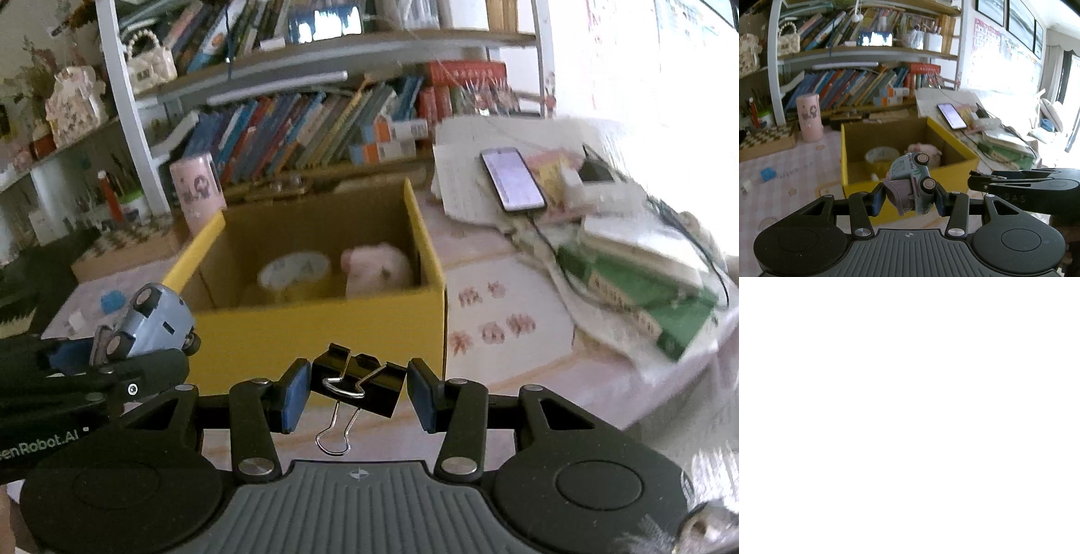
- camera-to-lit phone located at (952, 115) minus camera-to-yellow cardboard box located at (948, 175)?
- About 38.6 cm.
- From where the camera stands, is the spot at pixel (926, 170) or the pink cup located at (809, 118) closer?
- The spot at pixel (926, 170).
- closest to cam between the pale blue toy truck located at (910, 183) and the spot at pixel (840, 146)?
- The pale blue toy truck located at (910, 183).
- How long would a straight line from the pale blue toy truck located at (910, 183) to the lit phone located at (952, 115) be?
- About 56.3 cm.
